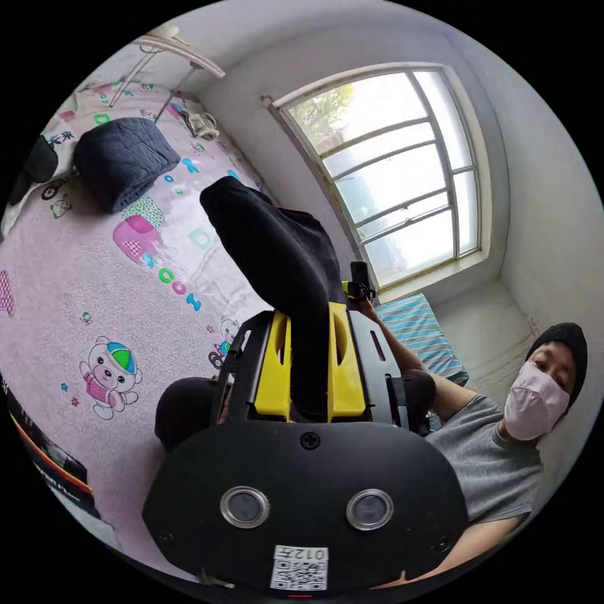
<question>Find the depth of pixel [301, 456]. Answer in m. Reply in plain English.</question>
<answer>Along the camera's viewing axis, pixel [301, 456] is 0.042 m out.</answer>
